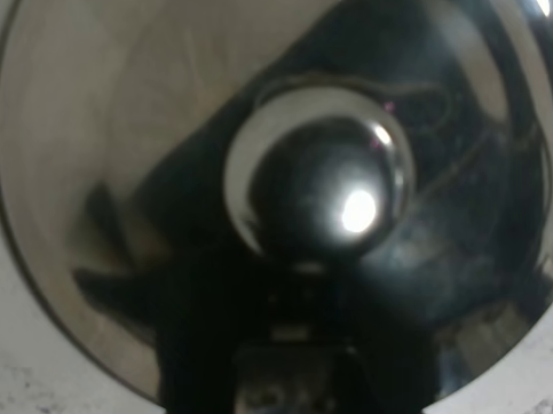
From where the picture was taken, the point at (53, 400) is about one hundred seventy millimetres away.
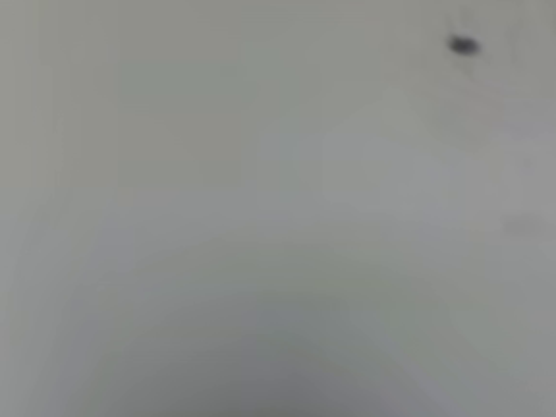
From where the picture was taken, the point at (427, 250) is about three hundred ninety-four millimetres away.
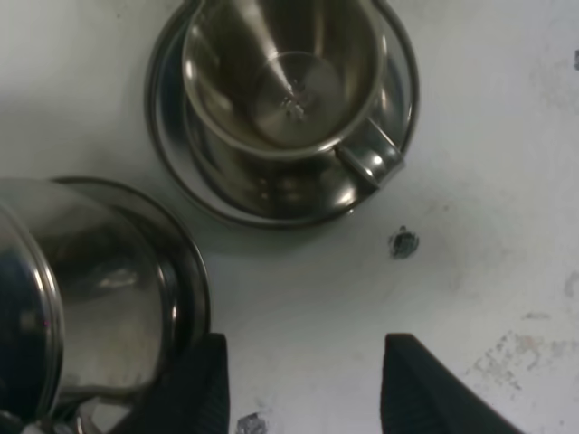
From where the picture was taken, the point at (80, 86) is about two hundred seven millimetres away.
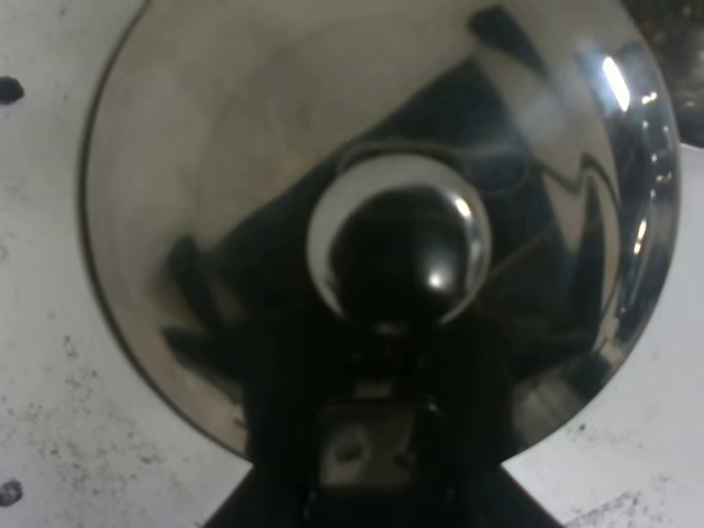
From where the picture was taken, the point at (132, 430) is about one hundred sixty-seven millimetres away.
